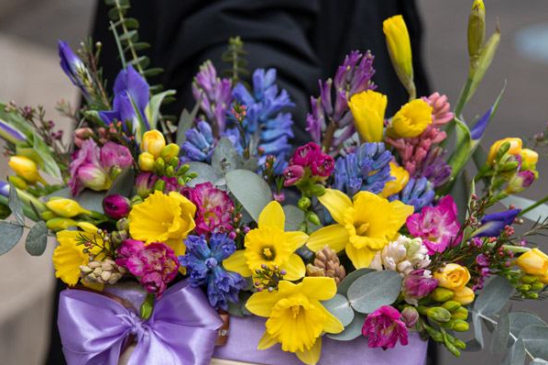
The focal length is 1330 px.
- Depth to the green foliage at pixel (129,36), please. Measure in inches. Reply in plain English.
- Relative to the camera, the green foliage at pixel (129,36) sits at a depth of 45.3 inches.
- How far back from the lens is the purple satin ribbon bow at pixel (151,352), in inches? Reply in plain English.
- The purple satin ribbon bow at pixel (151,352) lies at roughly 43.0 inches from the camera.
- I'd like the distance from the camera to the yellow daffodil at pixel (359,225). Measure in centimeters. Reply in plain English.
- In this image, the depth of the yellow daffodil at pixel (359,225) is roughly 105.9 centimeters.
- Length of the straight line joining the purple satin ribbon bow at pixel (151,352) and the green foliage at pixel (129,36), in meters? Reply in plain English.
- A string stretched from the purple satin ribbon bow at pixel (151,352) to the green foliage at pixel (129,36) would measure 0.277 meters.
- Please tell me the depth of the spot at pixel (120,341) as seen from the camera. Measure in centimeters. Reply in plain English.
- Seen from the camera, the spot at pixel (120,341) lies at a depth of 109.6 centimeters.
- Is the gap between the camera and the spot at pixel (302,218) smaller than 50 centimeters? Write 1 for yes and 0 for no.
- 0
